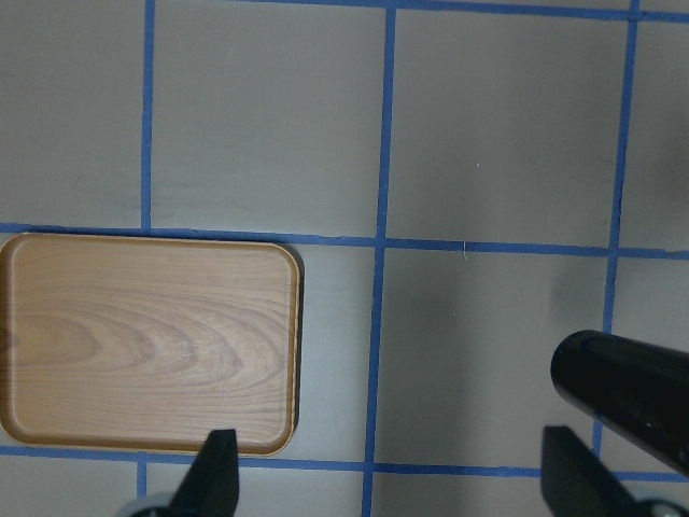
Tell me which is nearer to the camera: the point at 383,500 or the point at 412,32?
the point at 412,32

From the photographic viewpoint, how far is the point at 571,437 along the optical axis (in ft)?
0.448

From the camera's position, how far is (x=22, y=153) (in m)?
0.509

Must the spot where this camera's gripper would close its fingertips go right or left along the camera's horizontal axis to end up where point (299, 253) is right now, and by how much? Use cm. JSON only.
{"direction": "left", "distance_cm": 6.3}

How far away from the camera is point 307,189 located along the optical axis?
1.681ft

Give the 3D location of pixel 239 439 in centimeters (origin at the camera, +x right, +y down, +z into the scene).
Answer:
(-11.6, 19.3, 52.7)

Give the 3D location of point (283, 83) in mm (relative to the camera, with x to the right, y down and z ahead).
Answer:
(-67, -177, 505)

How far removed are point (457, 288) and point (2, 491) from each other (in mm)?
534

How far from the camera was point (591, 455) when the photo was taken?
0.422ft

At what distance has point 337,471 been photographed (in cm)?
53.2

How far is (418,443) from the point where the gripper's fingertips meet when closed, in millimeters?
400

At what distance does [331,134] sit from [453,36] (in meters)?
0.158

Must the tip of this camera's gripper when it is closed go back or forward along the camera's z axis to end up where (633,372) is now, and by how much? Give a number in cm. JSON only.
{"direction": "forward", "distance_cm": 14.8}

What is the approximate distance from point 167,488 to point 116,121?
390mm

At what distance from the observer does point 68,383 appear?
1.715 feet

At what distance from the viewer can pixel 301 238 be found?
0.516m

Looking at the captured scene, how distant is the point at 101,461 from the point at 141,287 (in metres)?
0.194

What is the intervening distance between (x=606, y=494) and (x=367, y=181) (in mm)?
423

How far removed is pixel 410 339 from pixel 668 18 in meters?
0.419

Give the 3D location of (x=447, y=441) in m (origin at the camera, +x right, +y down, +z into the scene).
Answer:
(0.104, 0.196, 0.530)

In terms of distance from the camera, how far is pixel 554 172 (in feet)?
1.679

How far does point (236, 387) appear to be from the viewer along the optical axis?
20.61 inches

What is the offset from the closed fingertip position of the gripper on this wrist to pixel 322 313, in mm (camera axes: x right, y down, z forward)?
(-40, 1, 361)
